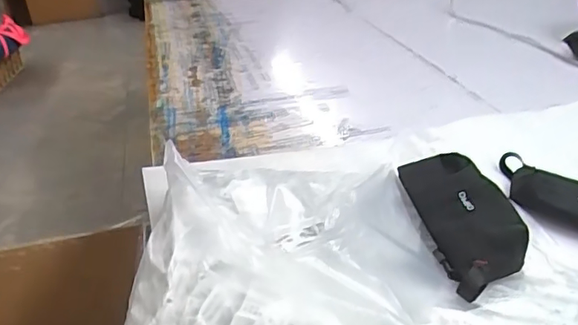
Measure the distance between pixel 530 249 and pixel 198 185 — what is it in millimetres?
375

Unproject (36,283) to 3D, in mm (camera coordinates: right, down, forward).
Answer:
(-455, 217, 936)

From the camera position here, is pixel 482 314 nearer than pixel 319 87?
Yes

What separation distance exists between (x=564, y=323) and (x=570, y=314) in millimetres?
16

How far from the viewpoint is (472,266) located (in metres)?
0.49

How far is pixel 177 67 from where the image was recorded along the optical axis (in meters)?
1.19

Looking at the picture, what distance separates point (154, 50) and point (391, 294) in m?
1.04

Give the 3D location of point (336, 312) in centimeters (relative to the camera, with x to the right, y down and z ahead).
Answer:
(3.9, 12.3, 42.6)

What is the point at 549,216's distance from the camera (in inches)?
23.35

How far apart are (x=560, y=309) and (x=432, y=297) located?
0.372 ft

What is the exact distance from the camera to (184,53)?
1287 millimetres

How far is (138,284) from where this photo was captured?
0.51 metres

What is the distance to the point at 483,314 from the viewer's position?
1.497 feet

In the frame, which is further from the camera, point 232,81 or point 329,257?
point 232,81

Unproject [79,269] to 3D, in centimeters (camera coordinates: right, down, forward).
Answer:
(-38.3, 19.6, 94.9)

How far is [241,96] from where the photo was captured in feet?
3.40

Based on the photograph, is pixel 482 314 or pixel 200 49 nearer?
pixel 482 314

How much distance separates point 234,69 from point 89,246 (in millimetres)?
483

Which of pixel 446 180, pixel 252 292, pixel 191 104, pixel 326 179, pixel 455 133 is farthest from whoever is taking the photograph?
pixel 191 104

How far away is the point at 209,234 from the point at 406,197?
0.25 metres

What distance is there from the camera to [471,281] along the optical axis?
0.47m

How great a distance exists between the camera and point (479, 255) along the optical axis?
501 mm

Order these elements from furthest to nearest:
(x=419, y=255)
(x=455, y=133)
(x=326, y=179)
(x=455, y=133) → (x=326, y=179) → (x=419, y=255)
